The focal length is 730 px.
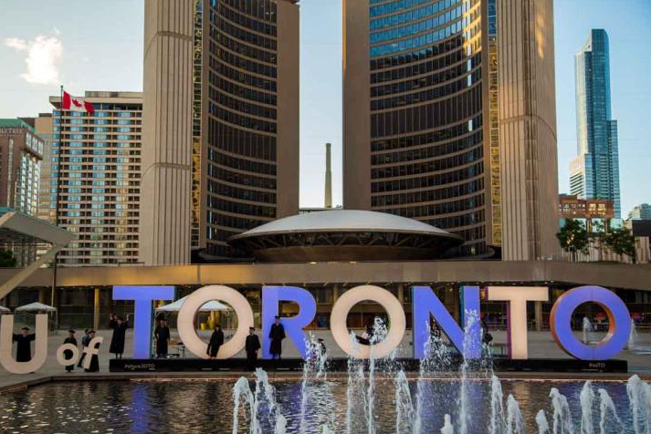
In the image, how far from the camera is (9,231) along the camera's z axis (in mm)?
28212

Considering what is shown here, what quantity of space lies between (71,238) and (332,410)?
1945cm

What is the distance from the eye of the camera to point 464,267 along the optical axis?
222ft

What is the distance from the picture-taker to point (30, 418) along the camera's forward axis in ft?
51.0

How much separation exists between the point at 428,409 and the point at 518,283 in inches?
2115

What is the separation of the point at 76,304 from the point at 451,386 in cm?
6538

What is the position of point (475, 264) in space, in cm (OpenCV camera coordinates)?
(1382, 443, 6749)

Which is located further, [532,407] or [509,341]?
[509,341]

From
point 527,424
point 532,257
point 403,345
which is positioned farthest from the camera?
point 532,257

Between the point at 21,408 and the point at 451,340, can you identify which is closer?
the point at 21,408

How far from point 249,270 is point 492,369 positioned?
157ft

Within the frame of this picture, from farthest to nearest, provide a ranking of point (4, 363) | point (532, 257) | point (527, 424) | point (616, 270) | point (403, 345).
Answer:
point (532, 257) > point (616, 270) > point (403, 345) > point (4, 363) > point (527, 424)

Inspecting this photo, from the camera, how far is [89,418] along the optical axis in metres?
15.6

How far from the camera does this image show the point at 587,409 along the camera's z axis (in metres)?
14.6

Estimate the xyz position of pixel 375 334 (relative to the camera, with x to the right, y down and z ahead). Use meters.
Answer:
(2.78, 6.50, 40.41)

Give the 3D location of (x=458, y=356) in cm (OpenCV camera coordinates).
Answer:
(474, 496, 2601)

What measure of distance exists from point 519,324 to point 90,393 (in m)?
14.3

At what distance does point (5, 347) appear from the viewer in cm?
2432

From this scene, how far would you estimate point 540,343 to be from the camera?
44972 mm

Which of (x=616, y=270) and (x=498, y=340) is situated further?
(x=616, y=270)

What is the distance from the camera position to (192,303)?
81.8 feet

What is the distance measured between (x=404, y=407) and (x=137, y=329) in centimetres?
1198

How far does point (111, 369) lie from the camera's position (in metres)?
24.5
